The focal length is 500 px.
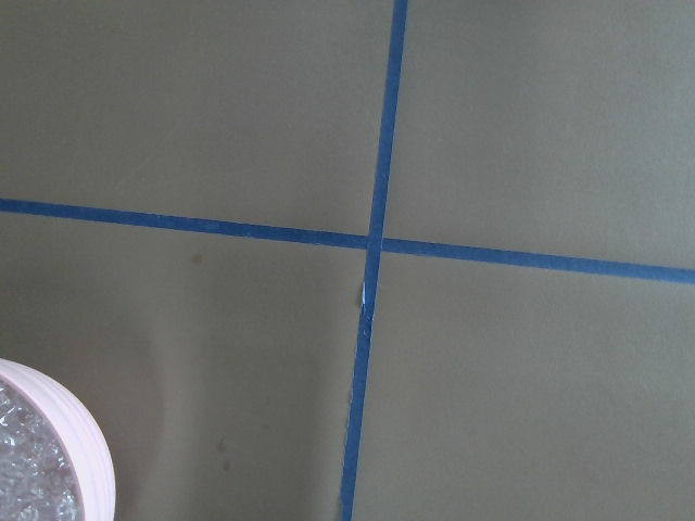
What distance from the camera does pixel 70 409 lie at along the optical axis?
29.9 centimetres

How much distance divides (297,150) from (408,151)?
0.083 meters

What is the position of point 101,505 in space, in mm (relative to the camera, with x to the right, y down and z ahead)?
(-143, 142, 289)

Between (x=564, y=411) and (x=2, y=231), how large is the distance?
43.7cm

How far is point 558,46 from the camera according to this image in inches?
14.58

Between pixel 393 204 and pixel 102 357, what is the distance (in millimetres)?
244

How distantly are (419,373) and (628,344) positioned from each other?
149 mm

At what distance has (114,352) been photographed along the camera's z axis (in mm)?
372

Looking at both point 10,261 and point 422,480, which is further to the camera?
point 10,261

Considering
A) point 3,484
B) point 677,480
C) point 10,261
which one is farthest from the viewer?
point 10,261

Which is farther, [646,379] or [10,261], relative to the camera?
[10,261]

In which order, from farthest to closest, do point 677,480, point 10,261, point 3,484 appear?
point 10,261 > point 677,480 > point 3,484

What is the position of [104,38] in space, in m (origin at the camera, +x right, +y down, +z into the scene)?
(-0.189, -0.171, 0.389)

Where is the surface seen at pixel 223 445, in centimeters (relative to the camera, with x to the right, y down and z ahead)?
(-9.1, 13.5, 36.4)

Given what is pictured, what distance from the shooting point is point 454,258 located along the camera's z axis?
0.365 meters

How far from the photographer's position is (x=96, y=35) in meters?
0.389

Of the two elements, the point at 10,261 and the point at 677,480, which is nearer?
the point at 677,480

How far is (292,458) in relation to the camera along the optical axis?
0.361 m

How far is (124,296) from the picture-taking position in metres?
0.375

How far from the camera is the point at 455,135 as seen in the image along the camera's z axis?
370mm

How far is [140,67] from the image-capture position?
1.265 ft

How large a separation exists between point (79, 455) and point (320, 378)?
0.157m

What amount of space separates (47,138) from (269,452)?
29.2cm
